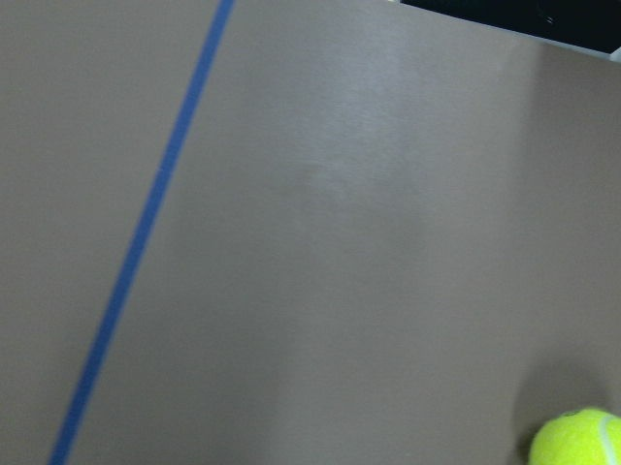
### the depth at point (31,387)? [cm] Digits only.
28.7

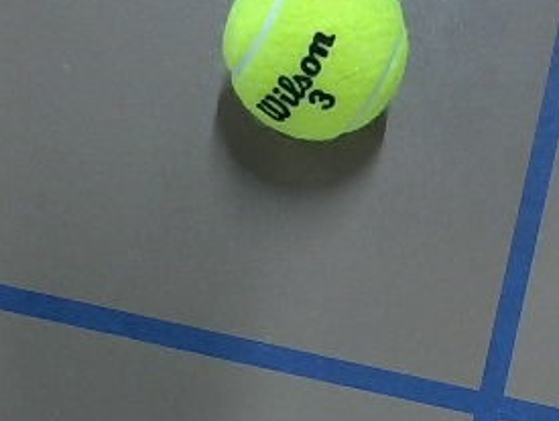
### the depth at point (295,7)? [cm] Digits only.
33.2

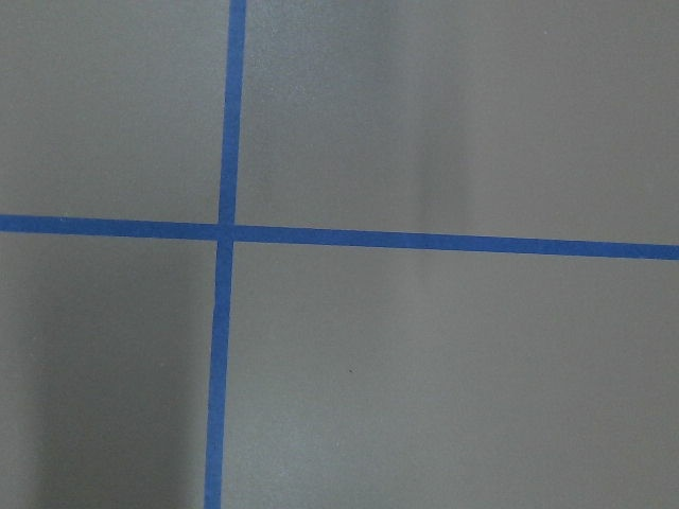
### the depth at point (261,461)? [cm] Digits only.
30.0

